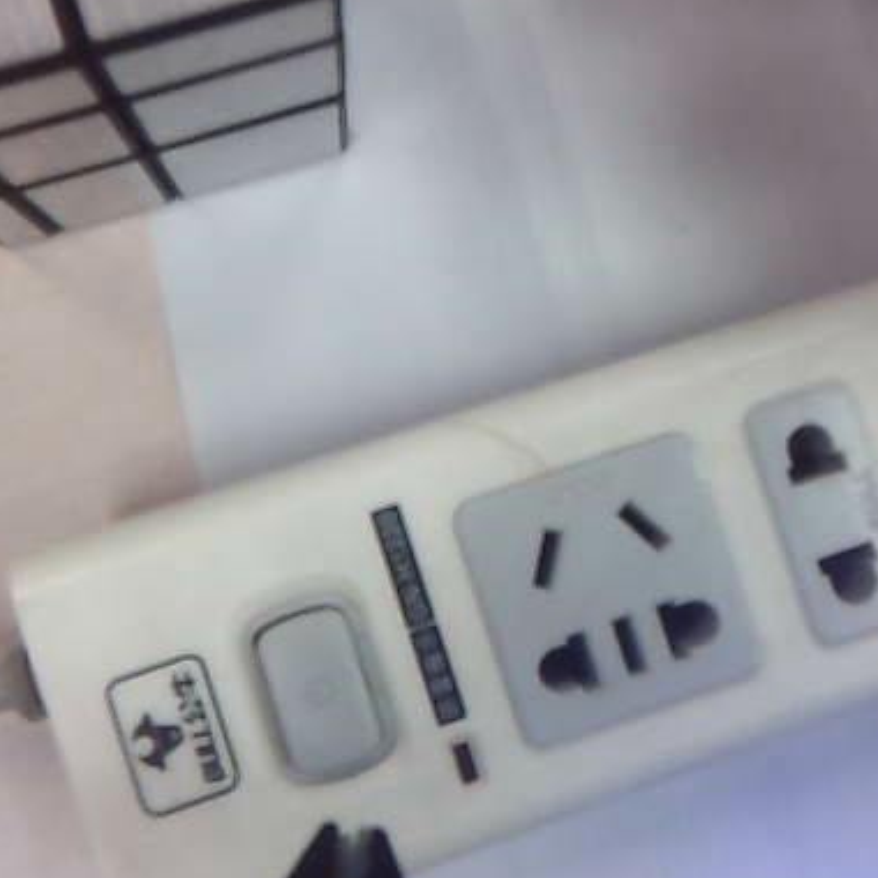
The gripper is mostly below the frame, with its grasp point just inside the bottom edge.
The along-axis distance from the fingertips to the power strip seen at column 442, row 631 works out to 4 cm.
